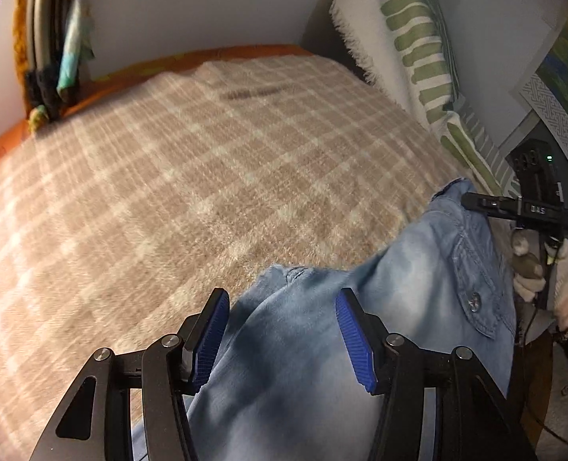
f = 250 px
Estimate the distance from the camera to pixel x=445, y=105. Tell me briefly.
34.4 centimetres.
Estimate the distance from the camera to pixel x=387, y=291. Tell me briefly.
14.8 centimetres.
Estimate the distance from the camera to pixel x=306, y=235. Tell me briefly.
17.8 centimetres.
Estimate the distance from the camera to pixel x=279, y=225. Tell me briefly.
17.6 centimetres.
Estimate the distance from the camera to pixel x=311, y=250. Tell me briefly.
17.2 centimetres.
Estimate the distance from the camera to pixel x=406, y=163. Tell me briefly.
27.7 centimetres.
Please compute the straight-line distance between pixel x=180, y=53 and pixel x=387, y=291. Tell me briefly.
roughly 44.9 centimetres
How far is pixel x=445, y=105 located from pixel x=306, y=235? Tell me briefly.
~40.8 centimetres
